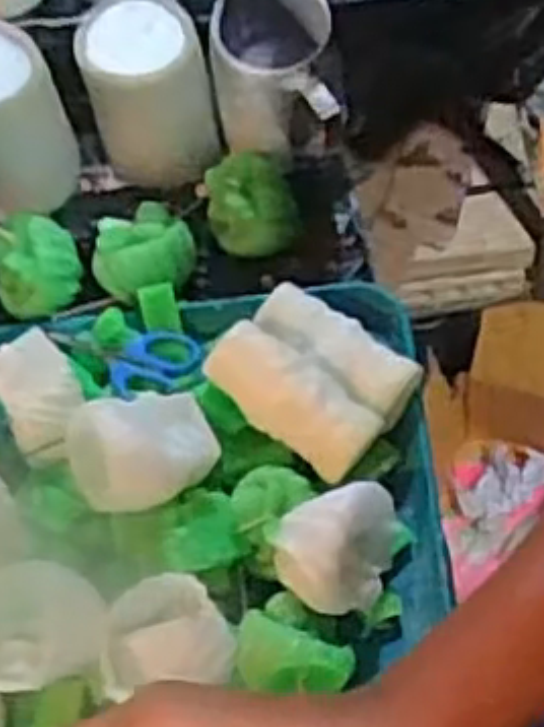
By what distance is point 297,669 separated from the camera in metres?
0.686

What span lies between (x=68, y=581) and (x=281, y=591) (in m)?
0.129

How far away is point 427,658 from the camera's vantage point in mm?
412

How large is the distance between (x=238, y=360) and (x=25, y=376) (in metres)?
0.135

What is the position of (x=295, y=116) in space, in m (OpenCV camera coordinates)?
(0.017, -0.168, 0.867)

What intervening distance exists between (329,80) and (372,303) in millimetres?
153

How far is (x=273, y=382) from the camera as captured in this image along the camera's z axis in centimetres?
75.5

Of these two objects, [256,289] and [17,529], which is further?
[256,289]

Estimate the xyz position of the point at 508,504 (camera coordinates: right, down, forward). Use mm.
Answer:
(291, 172, 1475)

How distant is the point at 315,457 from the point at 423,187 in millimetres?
581

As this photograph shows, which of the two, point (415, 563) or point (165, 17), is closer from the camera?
point (415, 563)

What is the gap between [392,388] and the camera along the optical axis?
79.0 centimetres

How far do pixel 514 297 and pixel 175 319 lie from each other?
0.581 metres

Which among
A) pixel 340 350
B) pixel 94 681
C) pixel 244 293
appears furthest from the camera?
pixel 244 293

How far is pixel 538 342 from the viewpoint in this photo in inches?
53.20

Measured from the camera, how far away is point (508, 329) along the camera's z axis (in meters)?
1.349

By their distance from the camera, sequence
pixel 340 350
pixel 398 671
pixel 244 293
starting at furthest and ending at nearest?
pixel 244 293, pixel 340 350, pixel 398 671

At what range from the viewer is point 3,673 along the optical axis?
2.289 ft

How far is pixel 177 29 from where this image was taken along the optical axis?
85.4cm

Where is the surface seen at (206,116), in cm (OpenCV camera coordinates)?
(-4.4, -16.7, 87.0)

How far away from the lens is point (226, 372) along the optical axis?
768 mm

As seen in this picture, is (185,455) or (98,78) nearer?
(185,455)

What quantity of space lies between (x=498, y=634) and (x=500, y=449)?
43.08 inches
